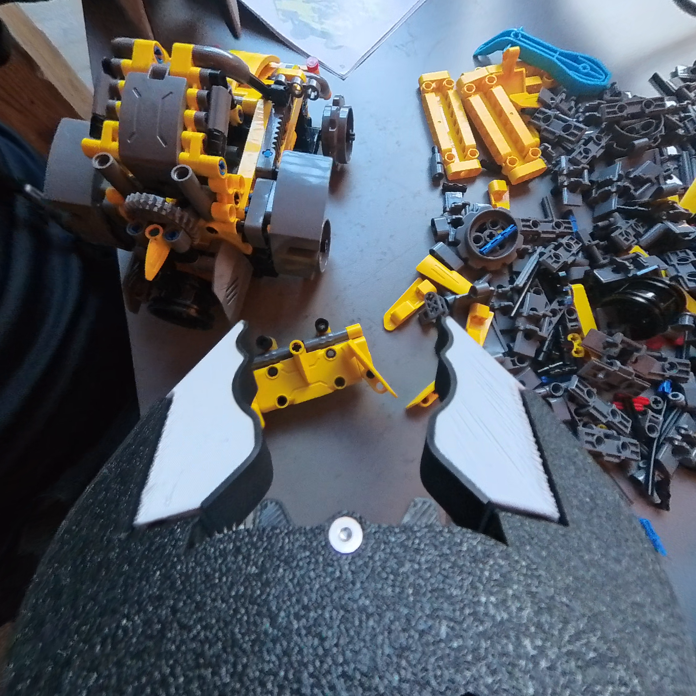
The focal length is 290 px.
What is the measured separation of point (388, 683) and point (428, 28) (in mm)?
369

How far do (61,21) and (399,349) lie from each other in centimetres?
214.5

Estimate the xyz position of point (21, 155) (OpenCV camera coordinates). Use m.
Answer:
(-0.244, -0.144, 0.219)

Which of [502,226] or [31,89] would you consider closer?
[502,226]

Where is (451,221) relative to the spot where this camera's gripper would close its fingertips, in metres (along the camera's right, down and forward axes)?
(0.068, -0.069, 0.039)

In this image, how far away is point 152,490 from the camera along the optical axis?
6.2 cm

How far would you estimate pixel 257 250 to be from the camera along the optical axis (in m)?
0.160

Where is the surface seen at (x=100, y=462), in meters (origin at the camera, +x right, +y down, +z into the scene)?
(-0.201, 0.092, 0.237)

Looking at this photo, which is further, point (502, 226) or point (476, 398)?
point (502, 226)

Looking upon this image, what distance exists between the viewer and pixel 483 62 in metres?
0.229

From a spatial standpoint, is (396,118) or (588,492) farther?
(396,118)

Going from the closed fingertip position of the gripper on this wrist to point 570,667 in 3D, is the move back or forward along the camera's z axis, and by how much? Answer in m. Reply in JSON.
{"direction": "back", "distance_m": 0.114}

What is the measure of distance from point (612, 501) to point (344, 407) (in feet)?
0.403

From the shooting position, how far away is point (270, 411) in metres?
0.169

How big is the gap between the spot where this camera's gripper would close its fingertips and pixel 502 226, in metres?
0.116

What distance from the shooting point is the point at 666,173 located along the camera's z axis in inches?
7.66

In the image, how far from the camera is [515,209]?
199 millimetres

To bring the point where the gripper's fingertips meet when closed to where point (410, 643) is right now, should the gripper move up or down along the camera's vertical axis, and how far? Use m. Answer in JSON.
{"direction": "down", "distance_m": 0.055}

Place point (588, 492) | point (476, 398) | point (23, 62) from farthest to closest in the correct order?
point (23, 62), point (476, 398), point (588, 492)

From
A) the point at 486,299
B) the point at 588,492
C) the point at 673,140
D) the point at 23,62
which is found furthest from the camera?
the point at 23,62

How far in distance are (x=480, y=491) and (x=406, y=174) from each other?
211mm

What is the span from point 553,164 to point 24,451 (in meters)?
0.414

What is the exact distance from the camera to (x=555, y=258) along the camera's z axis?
17.3cm

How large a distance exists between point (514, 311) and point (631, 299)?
0.190 ft

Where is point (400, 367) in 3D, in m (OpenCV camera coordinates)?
(0.031, 0.011, 0.175)

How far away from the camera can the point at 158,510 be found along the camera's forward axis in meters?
0.059

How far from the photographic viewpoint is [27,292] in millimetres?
190
